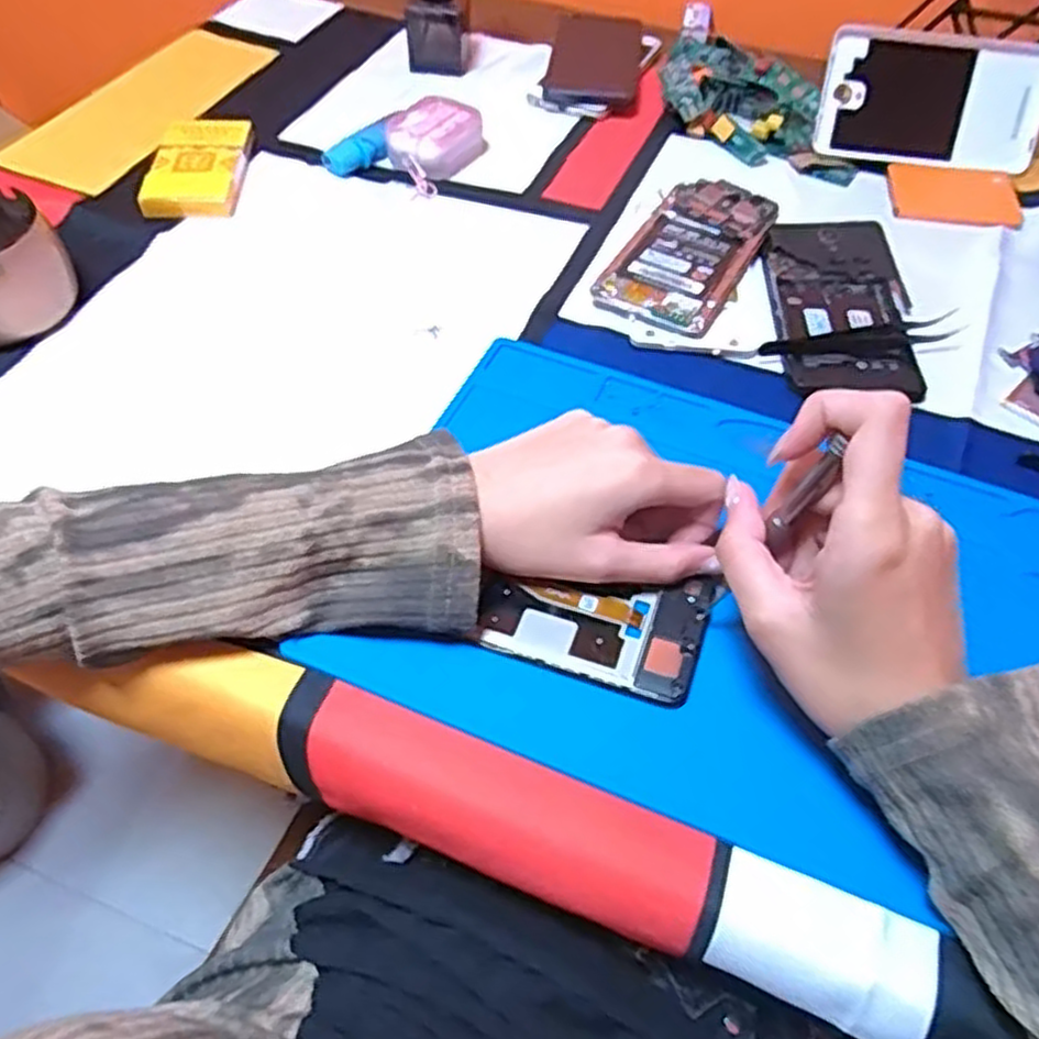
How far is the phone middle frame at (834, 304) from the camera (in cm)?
46.2
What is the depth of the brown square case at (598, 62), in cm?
61.2
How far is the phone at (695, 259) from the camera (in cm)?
48.3
